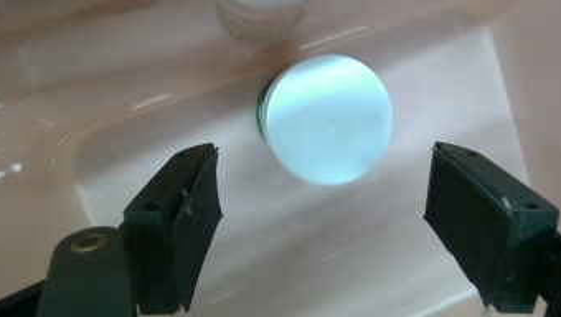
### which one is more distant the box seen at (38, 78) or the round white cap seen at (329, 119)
That would be the box.

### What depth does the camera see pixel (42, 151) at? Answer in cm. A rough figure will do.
Depth: 15 centimetres.

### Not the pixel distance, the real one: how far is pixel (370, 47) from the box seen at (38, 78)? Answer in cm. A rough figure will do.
The distance is about 14 centimetres.

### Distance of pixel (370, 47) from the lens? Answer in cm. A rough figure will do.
About 16 centimetres.

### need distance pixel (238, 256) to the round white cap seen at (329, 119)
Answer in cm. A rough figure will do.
approx 9 centimetres

